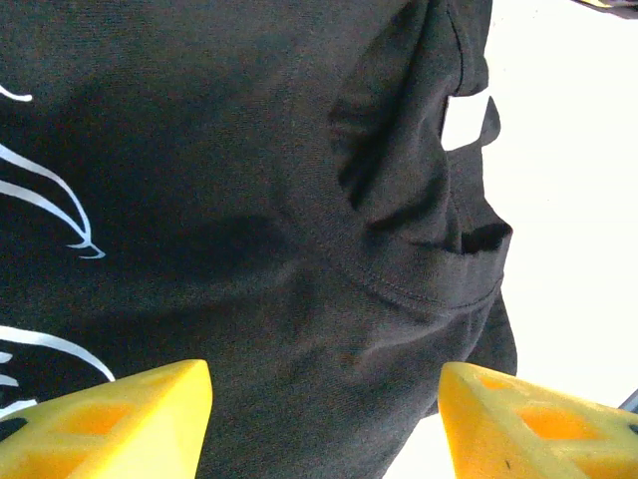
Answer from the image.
Question: What planar move lines the claw up with the white label @ <467, 120>, no forward motion?
Answer: 8.4 cm right; 3.1 cm up

Question: Distance of the white label @ <467, 120> from the lens?
Answer: 23.0 cm

